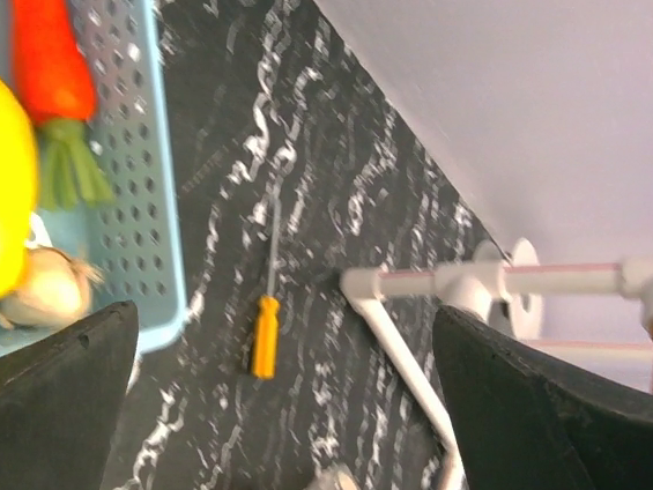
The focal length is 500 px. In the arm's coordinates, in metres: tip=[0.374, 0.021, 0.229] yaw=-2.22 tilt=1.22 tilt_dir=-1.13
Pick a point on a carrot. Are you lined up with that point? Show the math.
Carrot: pixel (45, 51)
Going straight down, the gripper lands at: (18, 307)
Gap right in the image: about 0.005 m
Gap up in the image: about 0.142 m
Image right, in the arm's axes = (cos(yaw), sin(yaw)) = (cos(-2.22), sin(-2.22)) = (-0.605, -0.797)
Image up, in the arm's axes = (-sin(yaw), cos(yaw)) = (0.797, -0.605)
Move = gap right * image right + gap up * image up = 0.005 * (-0.605, -0.797) + 0.142 * (0.797, -0.605) = (0.110, -0.090) m
New position = tip + move = (0.374, 0.021) + (0.110, -0.090) = (0.484, -0.069) m
Length of the move = sqrt(0.110^2 + (-0.090)^2) = 0.142 m
Lined up (within 0.02 m)? 0.142 >= 0.02, so no
